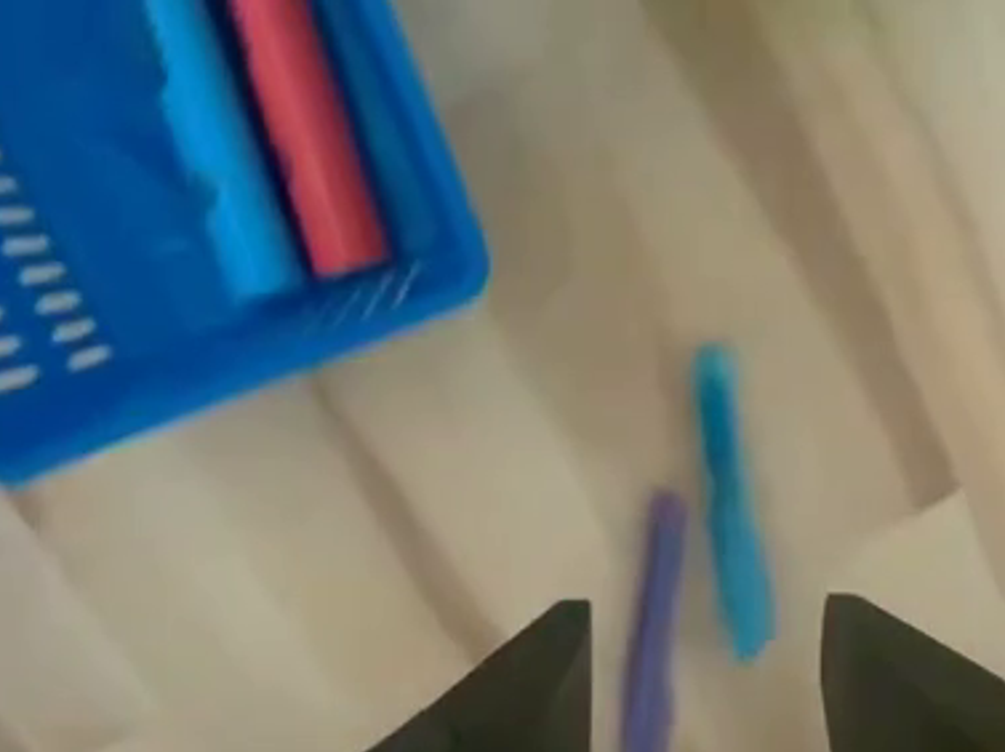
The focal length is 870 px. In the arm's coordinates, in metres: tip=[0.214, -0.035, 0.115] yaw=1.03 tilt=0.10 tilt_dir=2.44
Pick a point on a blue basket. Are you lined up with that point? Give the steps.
Blue basket: pixel (25, 318)
Going straight down, the gripper lands at: (659, 429)
Error right in the image ≈ -0.146 m
Error up in the image ≈ 0.031 m
Image right, in the arm's axes = (cos(yaw), sin(yaw)) = (cos(1.03), sin(1.03)) = (0.515, 0.857)
Image up, in the arm's axes = (-sin(yaw), cos(yaw)) = (-0.857, 0.515)
Move = error right * image right + error up * image up = -0.146 * (0.515, 0.857) + 0.031 * (-0.857, 0.515) = (-0.102, -0.109) m
Goal = tip + move = (0.214, -0.035) + (-0.102, -0.109) = (0.112, -0.144) m
Length of the move = sqrt((-0.102)^2 + (-0.109)^2) = 0.149 m
Lined up (within 0.02 m)? 0.149 >= 0.02, so no
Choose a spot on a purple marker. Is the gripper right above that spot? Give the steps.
Purple marker: pixel (651, 641)
Going straight down, the gripper lands at: (659, 429)
Error right in the image ≈ -0.001 m
Error up in the image ≈ -0.062 m
Image right, in the arm's axes = (cos(yaw), sin(yaw)) = (cos(1.03), sin(1.03)) = (0.515, 0.857)
Image up, in the arm's axes = (-sin(yaw), cos(yaw)) = (-0.857, 0.515)
Move = error right * image right + error up * image up = -0.001 * (0.515, 0.857) + (-0.062) * (-0.857, 0.515) = (0.053, -0.033) m
Goal = tip + move = (0.214, -0.035) + (0.053, -0.033) = (0.267, -0.068) m
Length of the move = sqrt(0.053^2 + (-0.033)^2) = 0.062 m
Lined up (within 0.02 m)? 0.062 >= 0.02, so no
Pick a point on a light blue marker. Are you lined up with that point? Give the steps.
Light blue marker: pixel (723, 508)
Going straight down, the gripper lands at: (659, 429)
Error right in the image ≈ 0.018 m
Error up in the image ≈ -0.022 m
Image right, in the arm's axes = (cos(yaw), sin(yaw)) = (cos(1.03), sin(1.03)) = (0.515, 0.857)
Image up, in the arm's axes = (-sin(yaw), cos(yaw)) = (-0.857, 0.515)
Move = error right * image right + error up * image up = 0.018 * (0.515, 0.857) + (-0.022) * (-0.857, 0.515) = (0.028, 0.004) m
Goal = tip + move = (0.214, -0.035) + (0.028, 0.004) = (0.242, -0.031) m
Length of the move = sqrt(0.028^2 + 0.004^2) = 0.028 m
Lined up (within 0.02 m)? 0.028 >= 0.02, so no
